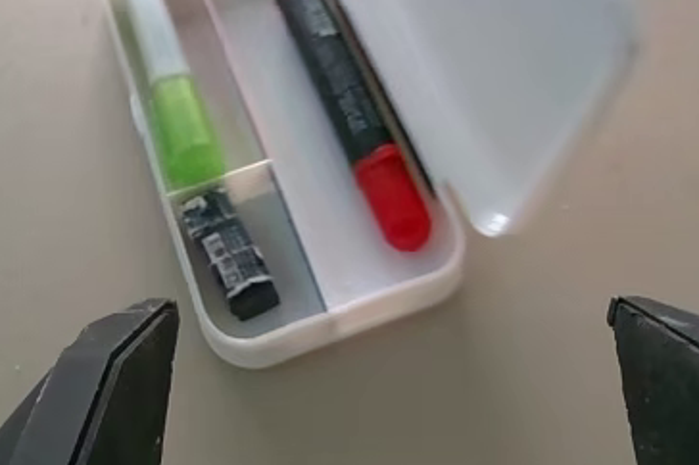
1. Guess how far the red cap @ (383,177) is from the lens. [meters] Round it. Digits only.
0.25
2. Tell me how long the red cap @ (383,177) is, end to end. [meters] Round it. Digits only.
0.03
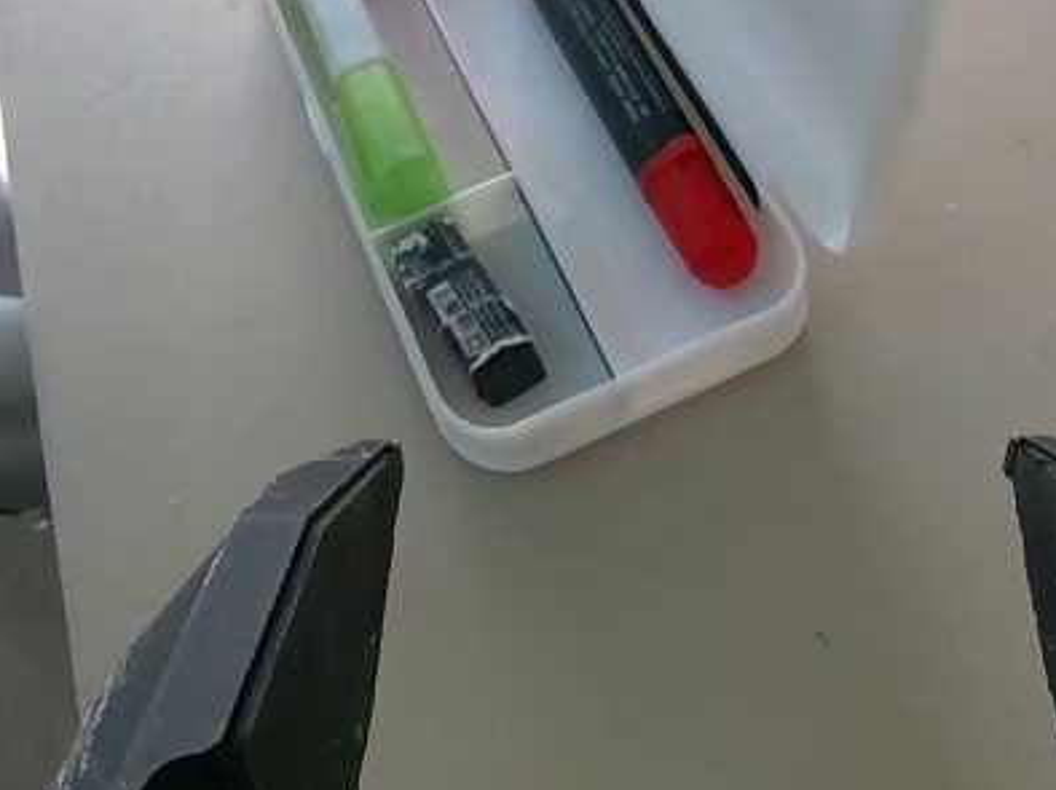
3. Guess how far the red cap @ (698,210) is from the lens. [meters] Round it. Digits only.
0.24
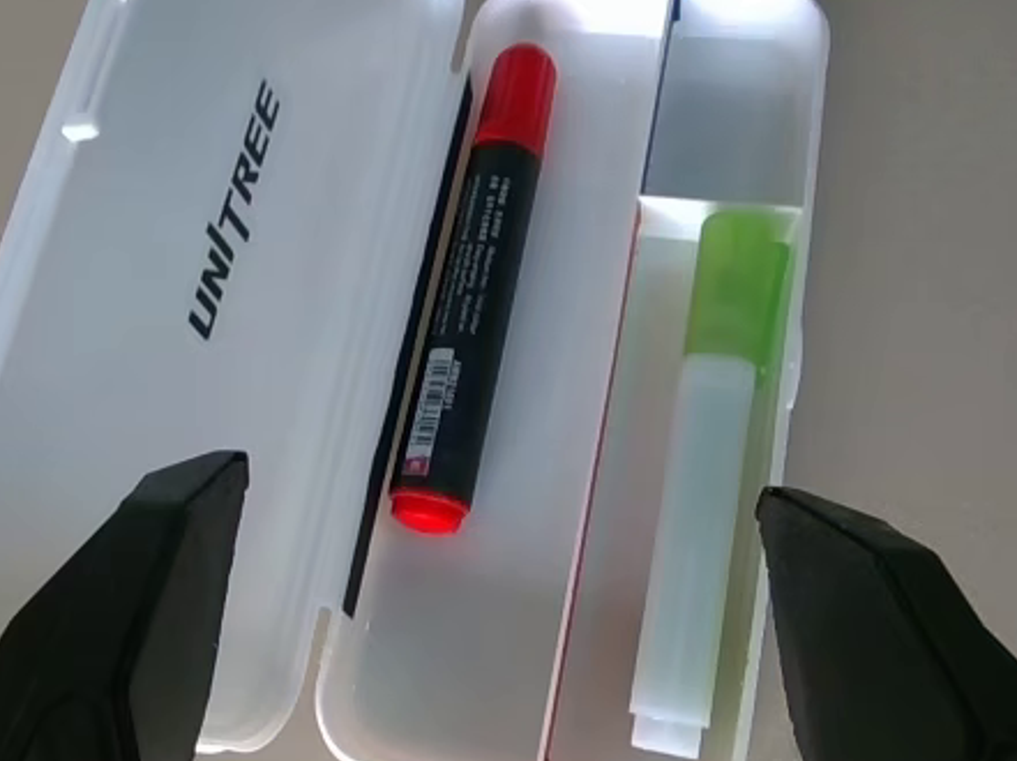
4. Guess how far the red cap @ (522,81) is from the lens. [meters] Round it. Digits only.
0.23
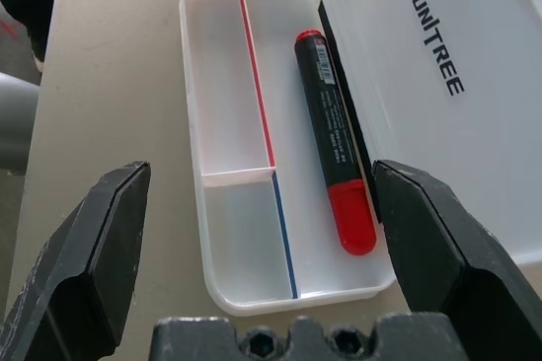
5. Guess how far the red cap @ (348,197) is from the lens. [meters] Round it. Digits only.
0.18
